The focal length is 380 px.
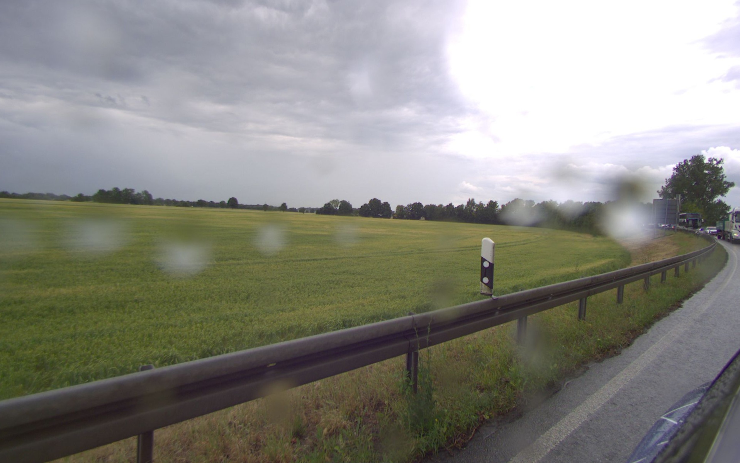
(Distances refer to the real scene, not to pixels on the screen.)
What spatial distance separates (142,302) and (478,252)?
2883 centimetres

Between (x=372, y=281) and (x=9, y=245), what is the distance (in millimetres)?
22181

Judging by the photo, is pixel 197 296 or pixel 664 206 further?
pixel 664 206

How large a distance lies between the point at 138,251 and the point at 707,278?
85.8 ft

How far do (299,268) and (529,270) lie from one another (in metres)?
12.9

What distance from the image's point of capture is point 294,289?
1375cm

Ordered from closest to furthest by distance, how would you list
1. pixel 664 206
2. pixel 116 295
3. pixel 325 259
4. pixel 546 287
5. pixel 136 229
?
pixel 116 295, pixel 546 287, pixel 325 259, pixel 136 229, pixel 664 206

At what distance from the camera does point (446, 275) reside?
1934 centimetres

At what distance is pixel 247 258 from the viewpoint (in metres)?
22.3

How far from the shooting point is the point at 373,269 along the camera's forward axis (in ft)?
65.5

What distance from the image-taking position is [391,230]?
7057 centimetres

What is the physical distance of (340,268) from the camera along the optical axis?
1914 centimetres

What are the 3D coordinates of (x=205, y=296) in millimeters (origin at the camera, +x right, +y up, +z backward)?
(-5112, -1947, -11887)

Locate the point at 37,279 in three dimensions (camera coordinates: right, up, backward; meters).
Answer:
(-11.55, -1.60, -13.20)

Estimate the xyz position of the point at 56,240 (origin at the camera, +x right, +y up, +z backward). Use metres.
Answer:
(-21.55, -0.60, -26.13)

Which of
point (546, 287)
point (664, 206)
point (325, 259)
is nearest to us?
point (546, 287)

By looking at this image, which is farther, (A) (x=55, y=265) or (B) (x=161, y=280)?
(A) (x=55, y=265)

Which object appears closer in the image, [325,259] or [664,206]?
[325,259]

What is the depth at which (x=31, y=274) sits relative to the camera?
13765mm

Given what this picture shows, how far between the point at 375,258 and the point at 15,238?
80.9 feet

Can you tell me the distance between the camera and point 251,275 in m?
16.2

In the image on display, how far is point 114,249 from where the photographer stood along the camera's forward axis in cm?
2300

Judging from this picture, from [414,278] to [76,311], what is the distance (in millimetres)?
12217
